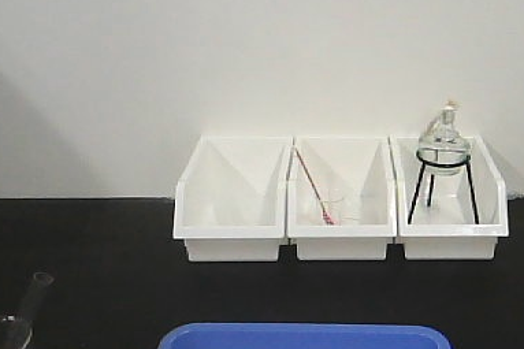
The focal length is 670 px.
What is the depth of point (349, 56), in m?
1.073
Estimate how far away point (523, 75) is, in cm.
108.4
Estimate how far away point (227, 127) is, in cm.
111.7
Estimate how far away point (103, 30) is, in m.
1.057
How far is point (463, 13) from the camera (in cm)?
104.5
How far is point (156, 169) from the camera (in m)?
1.140
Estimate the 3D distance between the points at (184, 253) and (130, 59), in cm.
33.1
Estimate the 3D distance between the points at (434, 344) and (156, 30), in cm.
64.5
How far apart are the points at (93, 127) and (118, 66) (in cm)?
12.0
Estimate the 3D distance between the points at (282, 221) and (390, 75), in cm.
30.9
